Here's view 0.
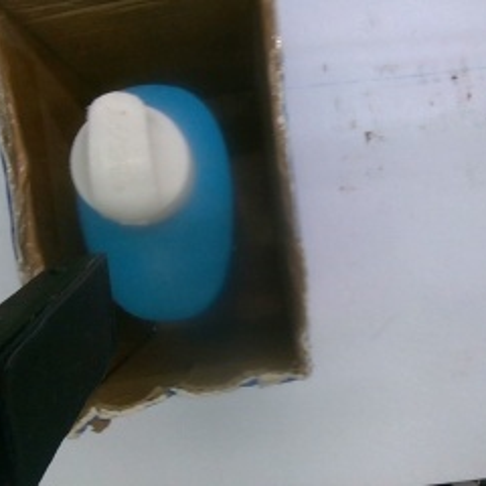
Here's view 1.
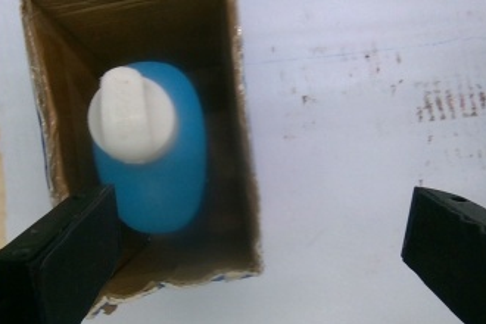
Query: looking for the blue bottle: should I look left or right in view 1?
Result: left
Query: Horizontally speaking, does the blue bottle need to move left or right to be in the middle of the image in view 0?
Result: right
